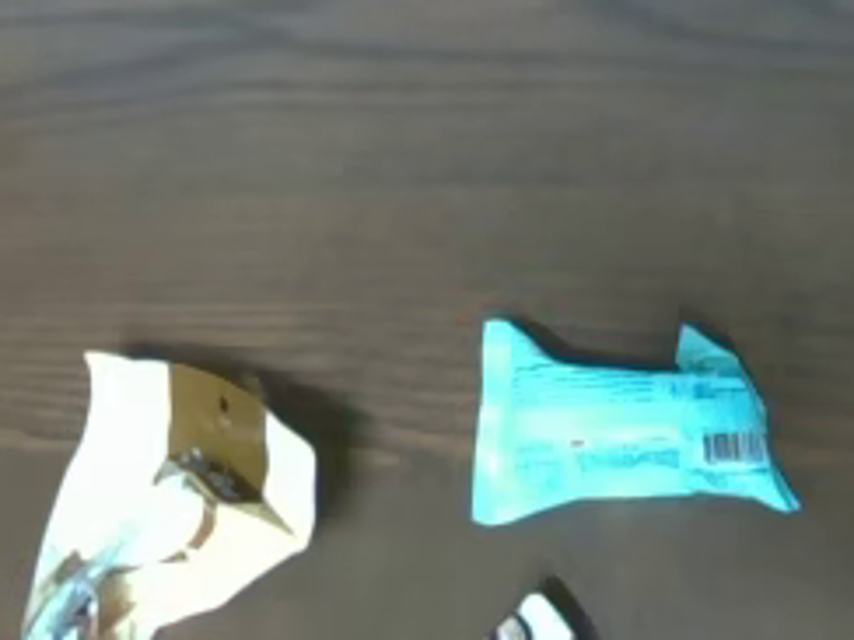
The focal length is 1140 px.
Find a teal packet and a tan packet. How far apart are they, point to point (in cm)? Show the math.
Teal packet: pixel (596, 431), depth ≈ 44.2 cm
Tan packet: pixel (183, 498), depth ≈ 47.6 cm
Difference across the image ≈ 16.8 cm
Depth difference = 47.6 - 44.2 = 3.4 cm
Total distance = √(difference across the image² + depth difference²) = √(16.8² + 3.4²) = 17.1 cm
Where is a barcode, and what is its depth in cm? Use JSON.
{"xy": [736, 445], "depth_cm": 42.7}
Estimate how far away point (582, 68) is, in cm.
55.7
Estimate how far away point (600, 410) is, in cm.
44.0
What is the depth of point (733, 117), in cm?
52.0
